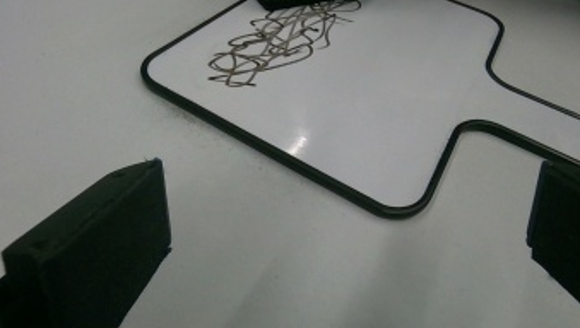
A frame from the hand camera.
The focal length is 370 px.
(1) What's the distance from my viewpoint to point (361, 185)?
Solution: Approximately 16.3 centimeters.
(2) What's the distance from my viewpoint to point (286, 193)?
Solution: Approximately 16.1 centimeters.
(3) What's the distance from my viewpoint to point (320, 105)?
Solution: Approximately 19.2 centimeters.
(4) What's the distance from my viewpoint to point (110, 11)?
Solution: Approximately 23.9 centimeters.
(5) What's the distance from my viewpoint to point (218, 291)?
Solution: Approximately 13.6 centimeters.
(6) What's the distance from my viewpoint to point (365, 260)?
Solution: Approximately 14.5 centimeters.
